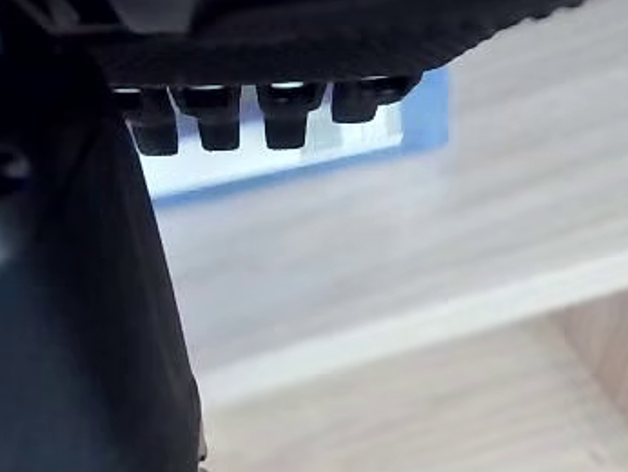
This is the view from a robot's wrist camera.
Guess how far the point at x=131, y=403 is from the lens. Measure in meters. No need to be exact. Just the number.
0.06
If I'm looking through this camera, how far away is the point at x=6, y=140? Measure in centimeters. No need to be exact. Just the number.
5
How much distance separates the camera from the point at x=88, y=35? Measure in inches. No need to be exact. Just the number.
2
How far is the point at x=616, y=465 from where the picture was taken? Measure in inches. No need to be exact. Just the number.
17
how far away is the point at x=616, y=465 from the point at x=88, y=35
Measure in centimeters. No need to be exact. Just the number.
47
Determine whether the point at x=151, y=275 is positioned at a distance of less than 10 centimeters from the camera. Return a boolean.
True
